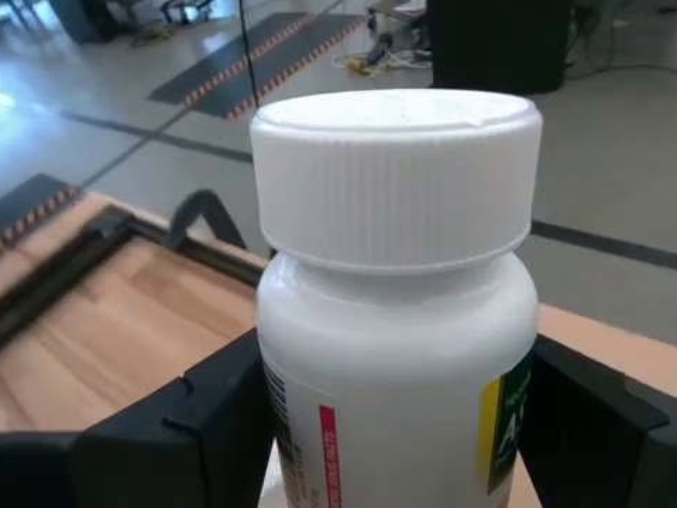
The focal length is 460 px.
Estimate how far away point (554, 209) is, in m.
1.682
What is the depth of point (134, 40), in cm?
440.8
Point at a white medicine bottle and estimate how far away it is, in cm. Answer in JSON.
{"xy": [394, 295], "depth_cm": 6.9}
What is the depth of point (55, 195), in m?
2.645
